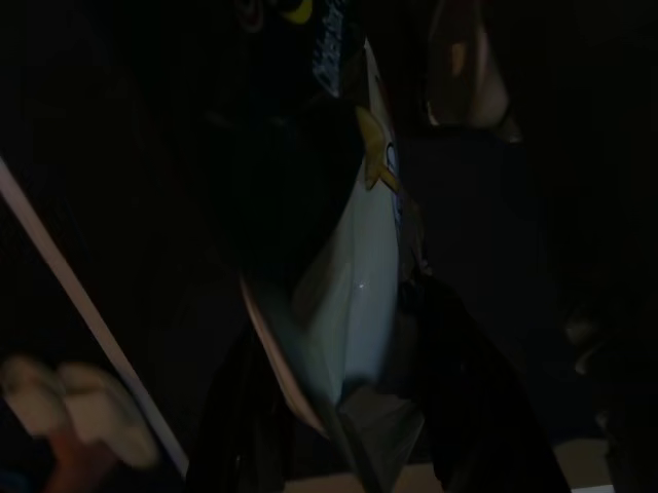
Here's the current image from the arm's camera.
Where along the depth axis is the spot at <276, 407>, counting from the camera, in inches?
2.8 inches.
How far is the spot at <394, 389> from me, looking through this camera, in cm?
7.5 centimeters.
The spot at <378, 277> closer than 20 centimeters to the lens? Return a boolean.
True
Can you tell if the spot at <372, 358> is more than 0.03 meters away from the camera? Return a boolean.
True
